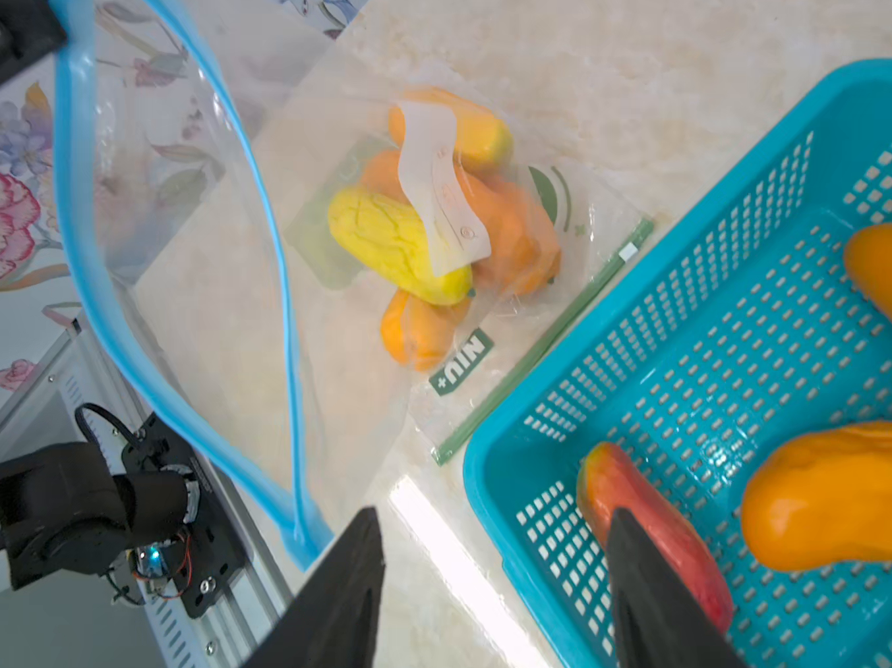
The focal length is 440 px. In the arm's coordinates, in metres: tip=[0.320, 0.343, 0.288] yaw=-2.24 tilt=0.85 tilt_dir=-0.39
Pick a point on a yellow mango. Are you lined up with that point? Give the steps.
Yellow mango: pixel (376, 228)
Where the gripper would land if lowered vertically: (600, 484)
Error right in the image ≈ -0.112 m
Error up in the image ≈ 0.136 m
Image right, in the arm's axes = (cos(yaw), sin(yaw)) = (cos(-2.24), sin(-2.24)) = (-0.620, -0.784)
Image up, in the arm's axes = (-sin(yaw), cos(yaw)) = (0.784, -0.620)
Move = error right × image right + error up × image up = -0.112 × (-0.620, -0.784) + 0.136 × (0.784, -0.620) = (0.176, 0.003) m
Goal = tip + move = (0.320, 0.343) + (0.176, 0.003) = (0.496, 0.346) m
Length of the move = √(0.176² + 0.003²) = 0.176 m
Lined up (within 0.02 m)? 0.176 ≥ 0.02, so no
